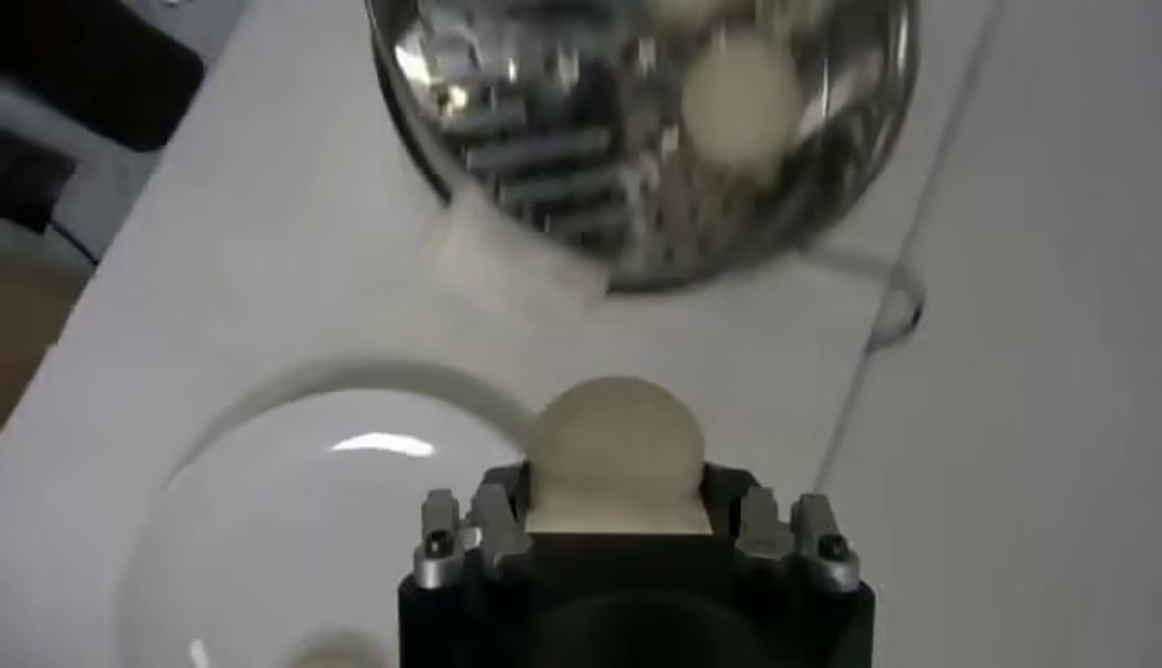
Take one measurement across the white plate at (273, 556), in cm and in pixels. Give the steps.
True span: about 17.8 cm
Edge pixels: (319, 396), (319, 632)
Apparent span = 632 - 396 = 236 px
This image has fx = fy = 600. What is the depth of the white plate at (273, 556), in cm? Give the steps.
Distance = focal length * true span / apparent span = 600 * 17.8 / 236 = 45.3 cm
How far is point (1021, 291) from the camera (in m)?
0.621
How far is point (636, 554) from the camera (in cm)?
15.4
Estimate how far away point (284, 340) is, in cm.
44.2
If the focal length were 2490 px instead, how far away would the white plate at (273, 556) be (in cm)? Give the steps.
Distance = focal length * true span / apparent span = 2490 * 17.8 / 236 = 187.8 cm
